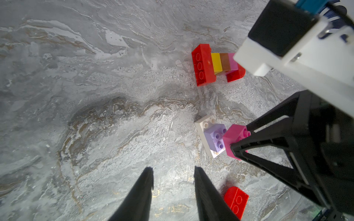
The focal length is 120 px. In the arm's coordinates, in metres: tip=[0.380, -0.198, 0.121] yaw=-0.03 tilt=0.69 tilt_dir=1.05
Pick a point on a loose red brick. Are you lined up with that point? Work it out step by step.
Loose red brick: pixel (236, 200)
Where the gripper would land if lowered straight down: (149, 147)
Error right in the picture ≈ 0.155 m
Error up in the picture ≈ -0.095 m
Picture right, in the arm's axes = (cos(yaw), sin(yaw)) = (cos(-0.03), sin(-0.03)) = (1.000, -0.030)
Picture up, in the arm's axes = (-sin(yaw), cos(yaw)) = (0.030, 1.000)
Move = error right · picture right + error up · picture up = 0.155 · (1.000, -0.030) + (-0.095) · (0.030, 1.000) = (0.152, -0.100) m
New position = tip + move = (0.380, -0.198) + (0.152, -0.100) = (0.532, -0.298) m
Distance to move = √(0.152² + (-0.100)²) = 0.182 m
Lined up (within 0.02 m)? 0.182 ≥ 0.02, so no
